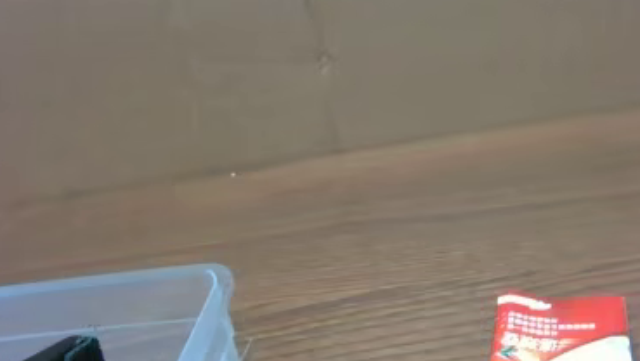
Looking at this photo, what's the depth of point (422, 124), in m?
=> 0.626 m.
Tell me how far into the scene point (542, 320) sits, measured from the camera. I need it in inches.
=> I'd say 12.1 in.
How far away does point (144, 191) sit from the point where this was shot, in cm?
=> It's 69.4 cm away.
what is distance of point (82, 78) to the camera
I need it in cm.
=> 66.5 cm.
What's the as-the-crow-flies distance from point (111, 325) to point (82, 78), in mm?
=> Roughly 413 mm in a straight line.
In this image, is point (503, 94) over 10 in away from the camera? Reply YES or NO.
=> YES.
